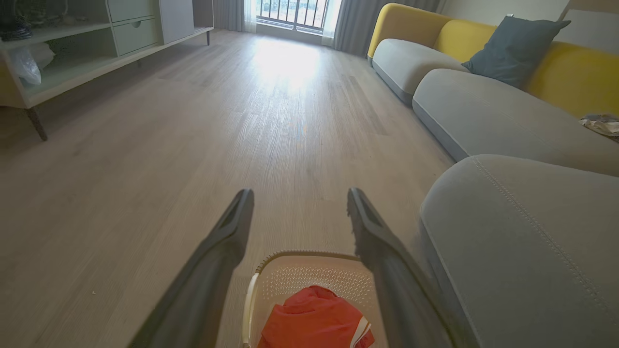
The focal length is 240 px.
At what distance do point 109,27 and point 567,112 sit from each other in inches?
82.45

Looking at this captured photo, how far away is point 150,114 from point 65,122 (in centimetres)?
31.6

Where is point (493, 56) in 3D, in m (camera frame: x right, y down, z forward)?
(1.178, -0.701, 1.450)

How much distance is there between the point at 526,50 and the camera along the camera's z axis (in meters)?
1.309

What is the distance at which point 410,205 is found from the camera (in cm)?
88.9

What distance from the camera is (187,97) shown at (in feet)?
4.243

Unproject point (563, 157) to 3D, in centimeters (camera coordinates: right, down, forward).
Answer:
(80.6, -3.1, 70.7)

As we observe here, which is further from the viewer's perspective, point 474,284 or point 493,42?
point 493,42

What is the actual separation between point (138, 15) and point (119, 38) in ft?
0.635

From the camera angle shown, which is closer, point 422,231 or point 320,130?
point 422,231

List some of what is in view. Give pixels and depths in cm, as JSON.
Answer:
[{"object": "basket", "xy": [314, 278], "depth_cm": 52.5}, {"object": "red clothing", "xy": [314, 321], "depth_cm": 44.0}, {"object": "dark cushion", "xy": [514, 49], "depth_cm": 135.4}]

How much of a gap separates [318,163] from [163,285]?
0.668m

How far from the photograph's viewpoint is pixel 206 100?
4.274 feet

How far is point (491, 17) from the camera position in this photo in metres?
2.078

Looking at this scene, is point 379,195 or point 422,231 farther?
point 379,195

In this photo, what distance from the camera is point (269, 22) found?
3.085 metres

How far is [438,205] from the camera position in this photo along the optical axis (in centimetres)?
61.6

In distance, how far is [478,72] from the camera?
1517 mm
